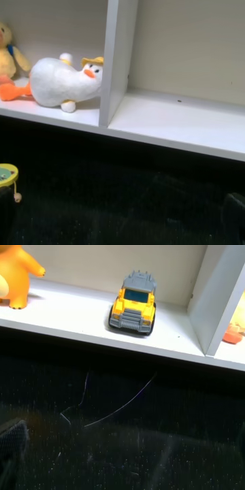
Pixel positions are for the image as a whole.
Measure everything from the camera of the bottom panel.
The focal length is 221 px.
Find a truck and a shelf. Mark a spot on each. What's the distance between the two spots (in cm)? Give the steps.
Truck: pixel (135, 303), depth ≈ 28.6 cm
Shelf: pixel (180, 347), depth ≈ 30.3 cm
Offset across the image ≈ 8.4 cm
Depth offset = 30.3 - 28.6 = 1.7 cm
Distance = √(offset across the image² + depth offset²) = √(8.4² + 1.7²) = 8.6 cm
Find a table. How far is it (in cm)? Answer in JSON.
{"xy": [110, 414], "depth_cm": 31.5}
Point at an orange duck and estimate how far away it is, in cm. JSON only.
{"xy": [5, 272], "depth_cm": 29.1}
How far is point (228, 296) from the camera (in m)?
0.265
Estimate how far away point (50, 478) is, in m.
0.226
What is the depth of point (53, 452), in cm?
25.2
